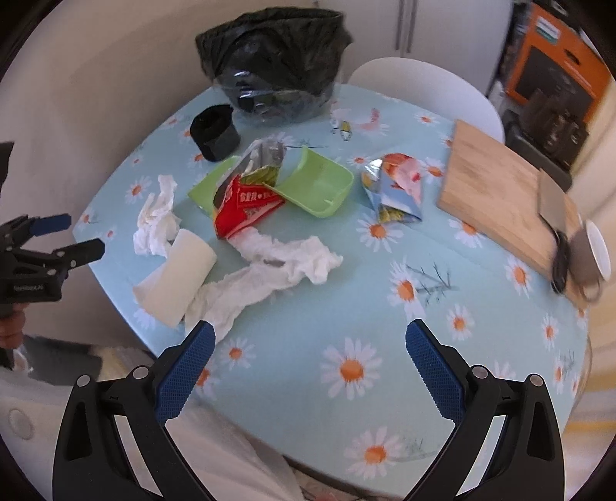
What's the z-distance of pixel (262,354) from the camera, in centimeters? 21.5 cm
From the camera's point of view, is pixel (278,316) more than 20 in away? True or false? false
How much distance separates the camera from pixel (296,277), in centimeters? 22.1 cm
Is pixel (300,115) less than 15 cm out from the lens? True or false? false
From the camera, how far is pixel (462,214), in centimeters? 25.4 cm
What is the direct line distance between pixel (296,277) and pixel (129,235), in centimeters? 27.7 cm
